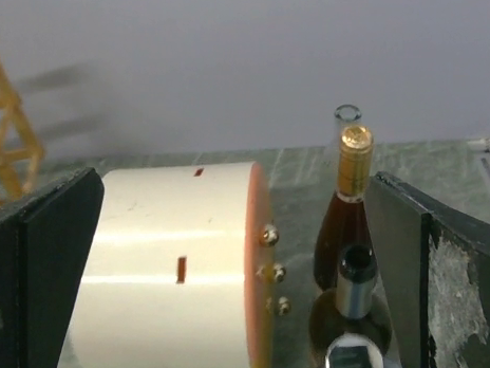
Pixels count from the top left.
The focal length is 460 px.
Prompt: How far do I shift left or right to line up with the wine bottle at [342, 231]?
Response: Close to 95 mm to the right.

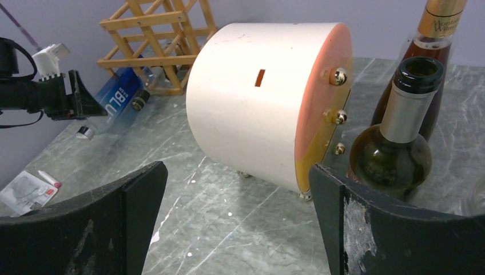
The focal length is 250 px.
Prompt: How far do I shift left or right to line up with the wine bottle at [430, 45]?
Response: Close to 178 mm to the right.

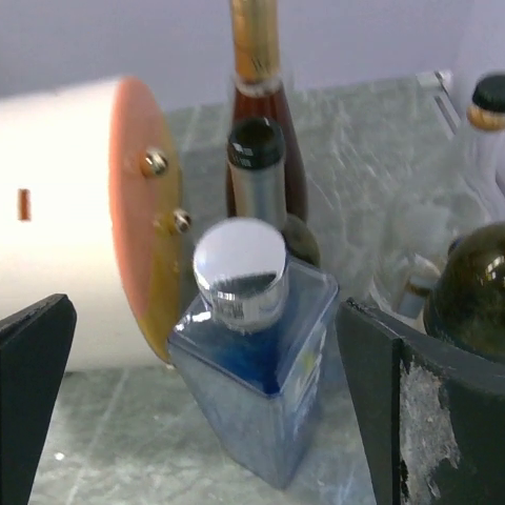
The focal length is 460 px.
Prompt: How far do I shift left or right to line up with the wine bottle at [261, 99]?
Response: Close to 31 mm to the right.

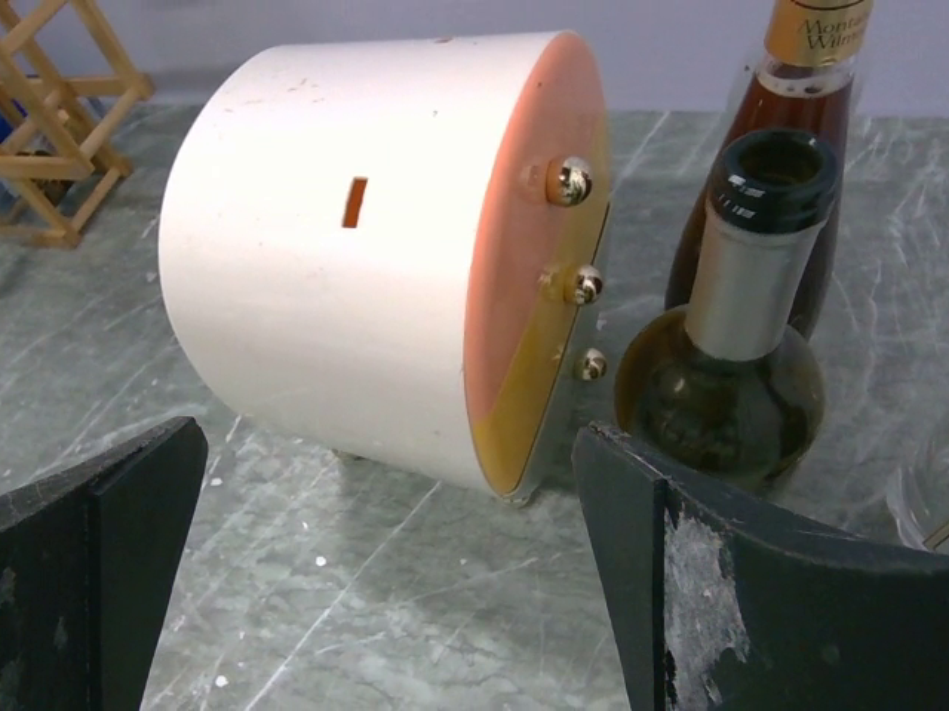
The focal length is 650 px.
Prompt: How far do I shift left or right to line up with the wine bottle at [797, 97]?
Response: Close to 140 mm to the right.

